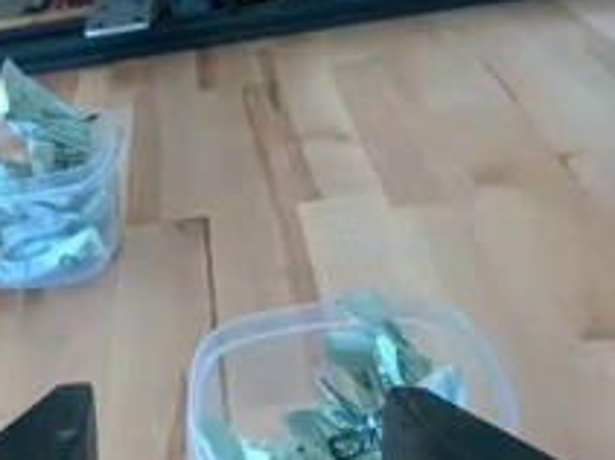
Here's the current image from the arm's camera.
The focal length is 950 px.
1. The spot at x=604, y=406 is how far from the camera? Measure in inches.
About 10.6 in
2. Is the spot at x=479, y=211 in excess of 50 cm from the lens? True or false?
False
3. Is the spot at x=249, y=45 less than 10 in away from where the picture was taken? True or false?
False
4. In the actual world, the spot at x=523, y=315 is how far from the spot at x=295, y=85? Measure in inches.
About 7.4 in
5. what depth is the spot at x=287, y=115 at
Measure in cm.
About 42.5 cm
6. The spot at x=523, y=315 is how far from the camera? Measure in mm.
About 303 mm
